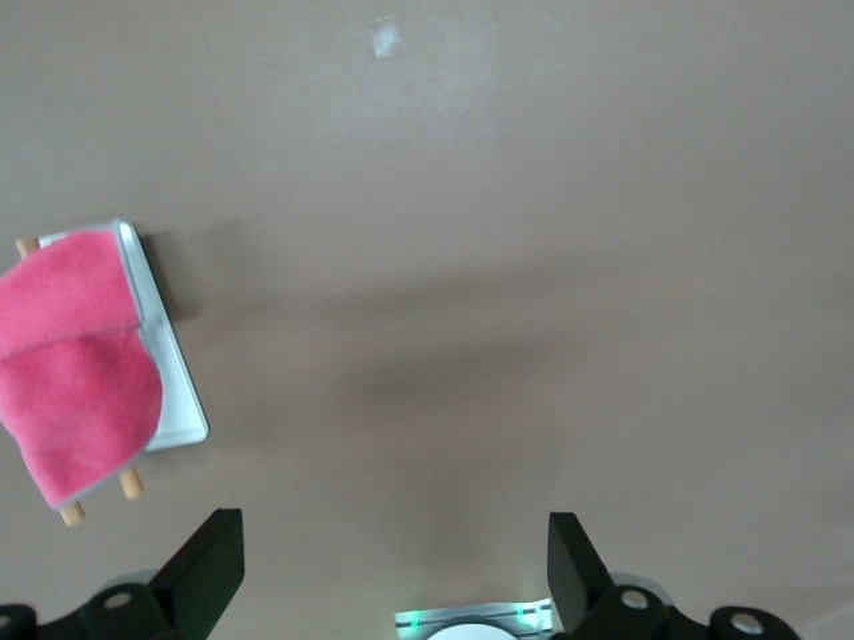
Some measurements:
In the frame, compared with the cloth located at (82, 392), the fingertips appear lower.
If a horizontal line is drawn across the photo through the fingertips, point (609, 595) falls below it.
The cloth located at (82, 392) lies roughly 0.388 metres from the fingertips.
